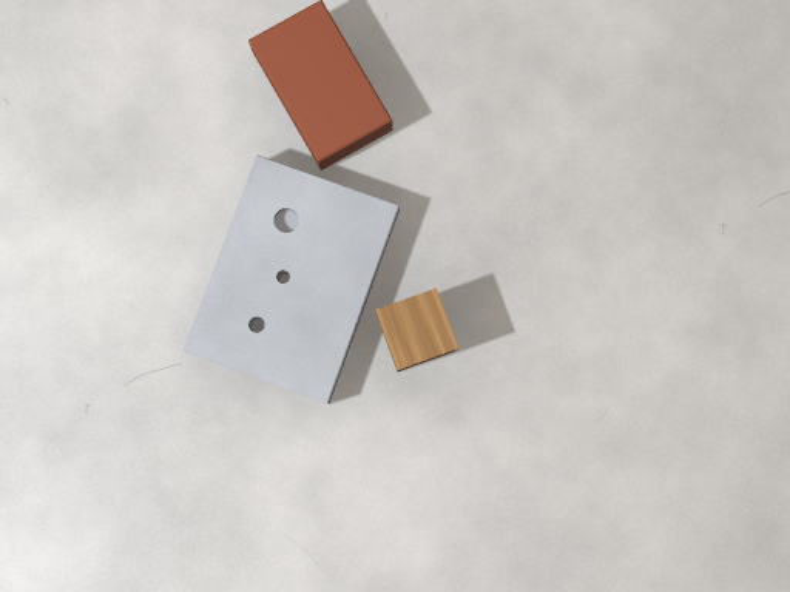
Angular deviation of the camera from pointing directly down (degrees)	6
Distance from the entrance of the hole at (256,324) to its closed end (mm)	10
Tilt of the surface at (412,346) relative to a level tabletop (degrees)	0
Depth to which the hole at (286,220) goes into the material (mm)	4
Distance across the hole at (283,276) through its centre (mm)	5
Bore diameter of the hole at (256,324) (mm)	6
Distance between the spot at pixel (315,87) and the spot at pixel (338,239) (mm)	59
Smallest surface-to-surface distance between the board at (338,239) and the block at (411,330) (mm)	5
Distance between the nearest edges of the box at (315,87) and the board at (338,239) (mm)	5
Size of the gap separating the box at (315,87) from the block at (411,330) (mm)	61
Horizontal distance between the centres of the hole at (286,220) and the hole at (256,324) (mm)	42
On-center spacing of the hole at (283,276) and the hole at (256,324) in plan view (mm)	21
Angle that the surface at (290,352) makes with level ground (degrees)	0
